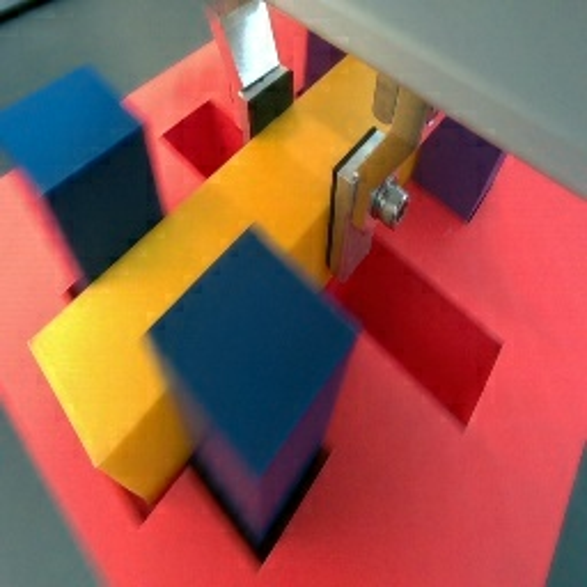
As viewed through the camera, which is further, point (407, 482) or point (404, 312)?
point (404, 312)

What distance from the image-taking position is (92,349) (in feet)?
0.304

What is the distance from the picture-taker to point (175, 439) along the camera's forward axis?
0.105 m

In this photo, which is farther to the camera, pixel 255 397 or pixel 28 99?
pixel 28 99

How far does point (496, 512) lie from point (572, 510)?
8.8 centimetres

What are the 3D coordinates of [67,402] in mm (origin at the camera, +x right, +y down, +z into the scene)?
(-54, 20, 87)

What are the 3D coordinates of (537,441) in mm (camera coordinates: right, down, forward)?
(83, 37, 118)

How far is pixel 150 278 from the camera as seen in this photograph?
10.3 cm

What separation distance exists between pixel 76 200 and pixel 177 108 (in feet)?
0.371

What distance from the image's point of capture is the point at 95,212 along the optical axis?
93mm

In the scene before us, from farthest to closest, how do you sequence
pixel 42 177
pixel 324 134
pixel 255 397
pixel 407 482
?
1. pixel 324 134
2. pixel 407 482
3. pixel 42 177
4. pixel 255 397

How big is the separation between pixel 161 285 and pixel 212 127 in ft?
0.395

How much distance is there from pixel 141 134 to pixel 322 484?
0.298 feet

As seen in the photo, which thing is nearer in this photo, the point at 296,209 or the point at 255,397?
the point at 255,397

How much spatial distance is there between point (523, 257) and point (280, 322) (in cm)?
13.4

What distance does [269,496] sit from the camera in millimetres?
73

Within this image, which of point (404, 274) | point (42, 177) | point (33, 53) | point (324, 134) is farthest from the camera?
point (33, 53)

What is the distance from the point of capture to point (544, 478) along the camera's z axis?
113 millimetres

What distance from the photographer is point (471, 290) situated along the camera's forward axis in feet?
0.472

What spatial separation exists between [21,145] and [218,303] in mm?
62

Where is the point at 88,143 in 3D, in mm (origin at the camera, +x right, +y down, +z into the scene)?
(-50, -28, 89)

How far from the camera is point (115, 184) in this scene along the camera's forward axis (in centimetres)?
9.4

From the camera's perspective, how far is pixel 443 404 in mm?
173
